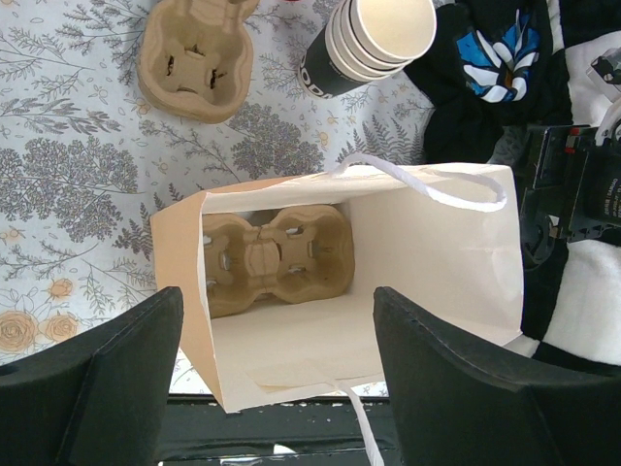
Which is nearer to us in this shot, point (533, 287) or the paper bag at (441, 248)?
The paper bag at (441, 248).
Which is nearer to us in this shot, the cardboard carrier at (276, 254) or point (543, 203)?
Point (543, 203).
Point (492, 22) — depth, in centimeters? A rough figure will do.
60 centimeters.
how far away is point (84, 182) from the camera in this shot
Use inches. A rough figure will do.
16 inches.
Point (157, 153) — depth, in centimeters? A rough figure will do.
44 centimeters.
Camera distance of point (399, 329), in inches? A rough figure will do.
5 inches.
